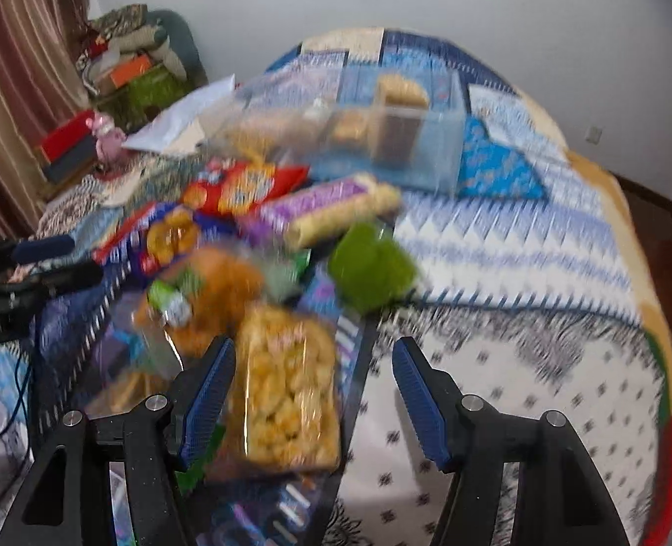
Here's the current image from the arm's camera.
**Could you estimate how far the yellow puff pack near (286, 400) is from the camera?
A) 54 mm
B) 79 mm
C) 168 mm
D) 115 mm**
D

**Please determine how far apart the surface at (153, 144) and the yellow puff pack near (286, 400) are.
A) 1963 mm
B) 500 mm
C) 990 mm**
C

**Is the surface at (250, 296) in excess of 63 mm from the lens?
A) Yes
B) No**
A

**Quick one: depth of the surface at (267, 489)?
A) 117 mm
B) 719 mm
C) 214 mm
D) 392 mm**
A

